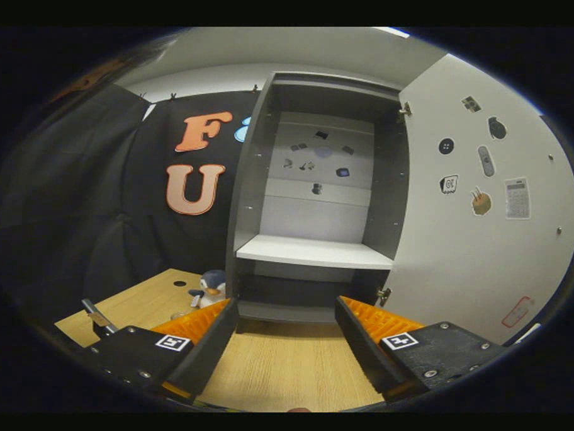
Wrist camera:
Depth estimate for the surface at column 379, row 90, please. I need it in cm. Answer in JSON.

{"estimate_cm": 46.3}

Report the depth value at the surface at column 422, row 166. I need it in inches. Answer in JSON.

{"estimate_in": 14.0}

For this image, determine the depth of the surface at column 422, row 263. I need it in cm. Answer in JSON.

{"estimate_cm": 30.9}

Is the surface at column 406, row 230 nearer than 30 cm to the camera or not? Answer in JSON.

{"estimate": false}

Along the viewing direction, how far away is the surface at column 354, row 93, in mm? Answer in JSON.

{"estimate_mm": 496}

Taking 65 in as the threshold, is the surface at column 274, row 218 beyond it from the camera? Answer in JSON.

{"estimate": false}

